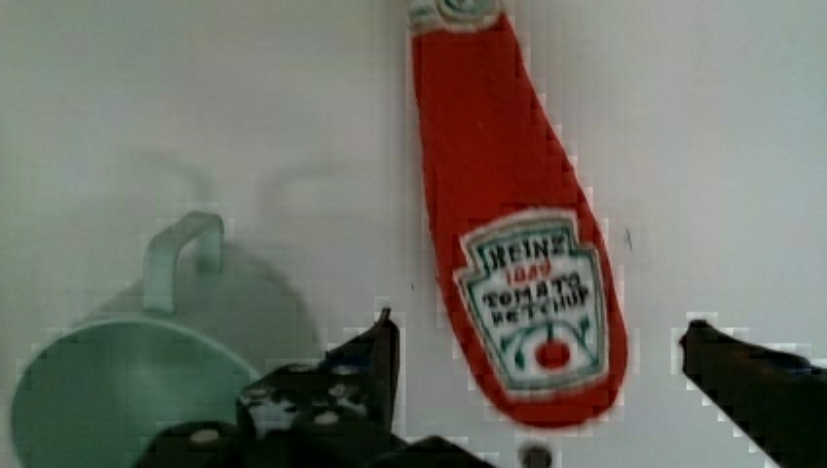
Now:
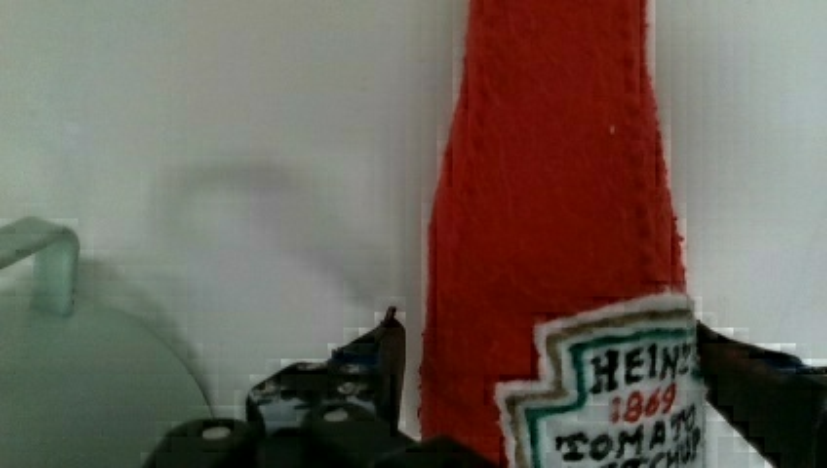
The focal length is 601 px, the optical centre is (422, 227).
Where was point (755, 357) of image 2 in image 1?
on the gripper
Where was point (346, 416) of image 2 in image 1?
on the gripper
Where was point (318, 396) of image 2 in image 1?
on the gripper
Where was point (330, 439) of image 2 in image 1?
on the gripper
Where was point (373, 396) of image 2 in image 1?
on the gripper
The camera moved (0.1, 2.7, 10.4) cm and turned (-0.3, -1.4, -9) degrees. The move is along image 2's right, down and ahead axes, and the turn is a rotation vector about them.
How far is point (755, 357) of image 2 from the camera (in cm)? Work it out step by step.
Same point in image 1: it moves with the camera, so can't triangulate
Estimated depth ~ 13.7 cm
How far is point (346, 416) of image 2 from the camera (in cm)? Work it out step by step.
Same point in image 1: it moves with the camera, so can't triangulate
Estimated depth ~ 10.1 cm
